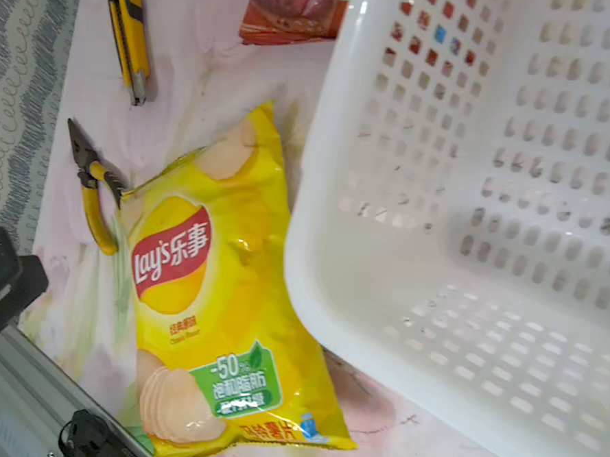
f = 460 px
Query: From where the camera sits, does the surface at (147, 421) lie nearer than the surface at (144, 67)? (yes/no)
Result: Yes.
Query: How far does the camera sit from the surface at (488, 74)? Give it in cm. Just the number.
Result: 25.4
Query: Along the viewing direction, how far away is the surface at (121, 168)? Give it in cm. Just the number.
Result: 44.6
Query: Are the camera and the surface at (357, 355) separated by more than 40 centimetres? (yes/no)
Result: No.
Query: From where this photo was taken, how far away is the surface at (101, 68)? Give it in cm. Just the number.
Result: 47.3
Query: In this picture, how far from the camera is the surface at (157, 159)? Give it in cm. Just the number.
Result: 41.9
